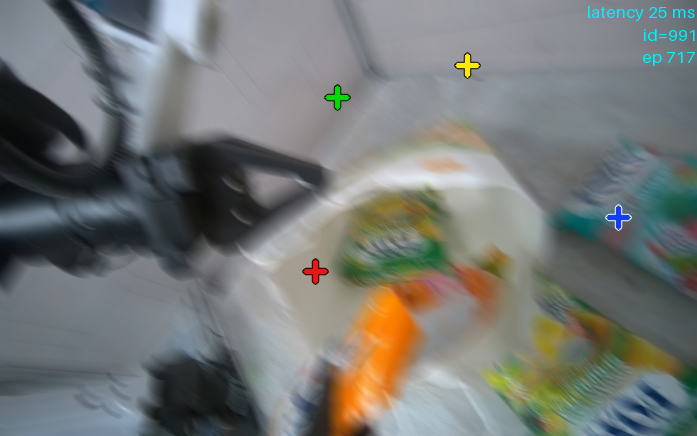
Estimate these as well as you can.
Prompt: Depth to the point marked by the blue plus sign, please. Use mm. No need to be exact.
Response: 256mm

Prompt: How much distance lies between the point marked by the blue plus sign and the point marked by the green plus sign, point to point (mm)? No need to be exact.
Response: 630mm

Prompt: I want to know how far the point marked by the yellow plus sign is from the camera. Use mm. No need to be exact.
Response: 491mm

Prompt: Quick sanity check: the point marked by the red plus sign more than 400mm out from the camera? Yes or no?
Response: No

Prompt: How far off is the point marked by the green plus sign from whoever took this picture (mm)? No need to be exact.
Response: 695mm

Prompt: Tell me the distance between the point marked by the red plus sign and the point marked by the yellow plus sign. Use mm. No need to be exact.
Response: 500mm

